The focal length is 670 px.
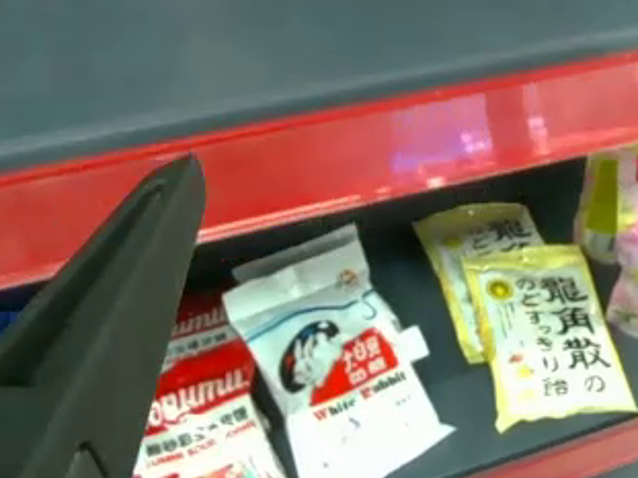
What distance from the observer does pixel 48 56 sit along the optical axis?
0.294m

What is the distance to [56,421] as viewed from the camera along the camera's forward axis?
8.1cm

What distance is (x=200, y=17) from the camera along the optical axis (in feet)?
1.004

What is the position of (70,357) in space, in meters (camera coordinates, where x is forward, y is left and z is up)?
(0.089, 0.030, -0.015)

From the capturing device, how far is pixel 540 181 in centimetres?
74.2

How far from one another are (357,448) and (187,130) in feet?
1.284

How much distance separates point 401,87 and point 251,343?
15.67 inches

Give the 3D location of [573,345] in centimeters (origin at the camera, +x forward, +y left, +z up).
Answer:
(60.3, -23.6, -10.0)

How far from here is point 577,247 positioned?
673mm

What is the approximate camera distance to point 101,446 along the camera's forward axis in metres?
0.092

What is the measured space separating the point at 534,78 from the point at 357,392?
15.13 inches

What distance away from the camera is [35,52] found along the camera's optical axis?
11.66 inches

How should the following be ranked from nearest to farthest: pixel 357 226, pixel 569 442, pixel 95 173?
pixel 95 173 → pixel 569 442 → pixel 357 226

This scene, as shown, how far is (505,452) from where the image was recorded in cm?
56.6

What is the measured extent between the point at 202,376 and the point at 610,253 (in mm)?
413

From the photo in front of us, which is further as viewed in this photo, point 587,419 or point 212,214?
point 587,419

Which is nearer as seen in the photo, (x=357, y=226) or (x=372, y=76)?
(x=372, y=76)

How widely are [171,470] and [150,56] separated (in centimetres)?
38.2

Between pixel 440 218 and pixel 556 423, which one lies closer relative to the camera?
pixel 556 423

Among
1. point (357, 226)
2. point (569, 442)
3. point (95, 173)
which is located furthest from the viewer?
point (357, 226)

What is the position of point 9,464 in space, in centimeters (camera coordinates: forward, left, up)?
(7.5, 3.1, -2.3)

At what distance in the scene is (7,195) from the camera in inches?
9.66

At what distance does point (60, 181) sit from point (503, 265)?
500 millimetres
